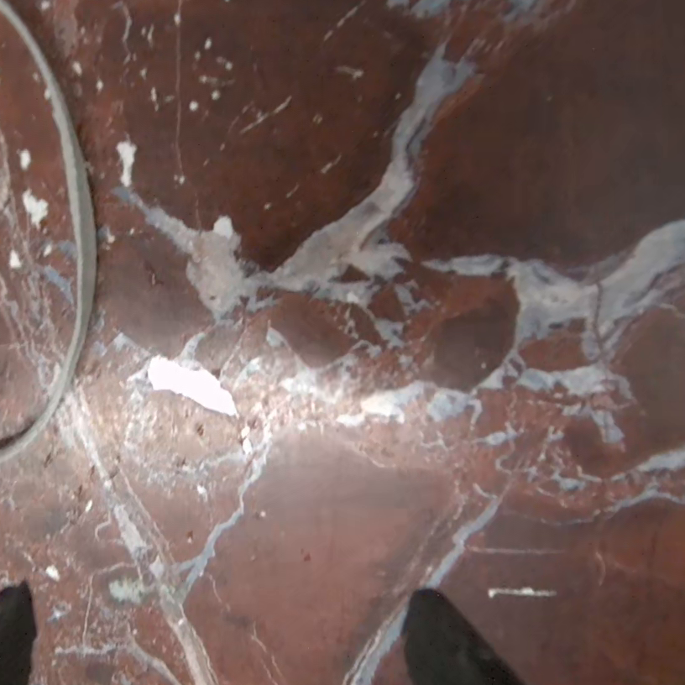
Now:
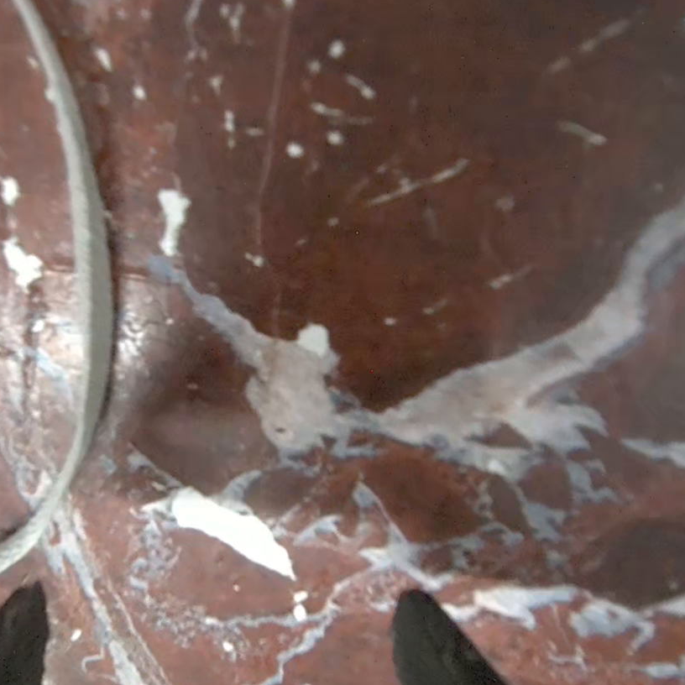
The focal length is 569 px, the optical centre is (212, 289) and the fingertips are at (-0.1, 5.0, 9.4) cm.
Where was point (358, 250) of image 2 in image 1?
[239, 162]
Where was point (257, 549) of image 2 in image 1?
[210, 397]
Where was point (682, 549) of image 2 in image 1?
[480, 336]
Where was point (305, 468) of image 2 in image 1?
[232, 324]
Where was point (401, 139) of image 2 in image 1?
[252, 90]
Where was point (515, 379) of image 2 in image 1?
[349, 232]
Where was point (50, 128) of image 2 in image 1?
[48, 114]
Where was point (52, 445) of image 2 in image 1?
[61, 340]
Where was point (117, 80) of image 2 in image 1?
[86, 80]
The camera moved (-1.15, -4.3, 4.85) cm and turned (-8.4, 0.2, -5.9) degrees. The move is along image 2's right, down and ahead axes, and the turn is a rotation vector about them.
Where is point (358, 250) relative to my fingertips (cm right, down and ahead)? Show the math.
In image 1: (239, 162)
Lens distortion: small
With the camera's turn undone = (239, 162) rotated by (8.4, -0.2, 5.9) degrees = (256, 75)
Parallax in y = 75 - 250 = -175 px
Pixels from centre = 75 - 289 = -214 px
Depth = (focal length · move down - pixels from centre · move ahead) / parallax = (569 · (-4.3) - (-214) · 4.85) / (-175) = (-2446.7 - (-1037.9)) / (-175) = -1408.8 / (-175) = 8.1 cm
Right of the camera = (x - centre x) · depth / focal length = (358 - 212) · 8.1 / 569 = 2.1 cm
Down from the camera = (y - centre y) · depth / focal length = (250 - 289) · 8.1 / 569 = -0.6 cm
Offset = (right, down, depth) - fingertips = (2.1, -0.6, 8.1) - (-0.1, 5.0, 9.4) = (2.2, -5.6, -1.3) cm
Between the fingers? no
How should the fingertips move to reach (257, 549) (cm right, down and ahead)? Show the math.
In image 1: (210, 397)
Lens distortion: small
With the camera's turn undone = (210, 397) rotated by (8.4, -0.2, 5.9) degrees = (201, 312)
Parallax in y = 312 - 549 = -237 px
Pixels from centre = 312 - 289 = 23 px
Depth = (focal length · move down - pixels from centre · move ahead) / parallax = (569 · (-4.3) - 23 · 4.85) / (-237) = (-2446.7 - 111.55) / (-237) = -2558.25 / (-237) = 10.8 cm
Right of the camera ≈ 0.9 cm
Down from the camera ≈ 4.6 cm
Offset = (right, down, depth) - fingertips = (0.9, 4.6, 10.8) - (-0.1, 5.0, 9.4) = (1.0, -0.4, 1.4) cm
Between the fingers? maybe
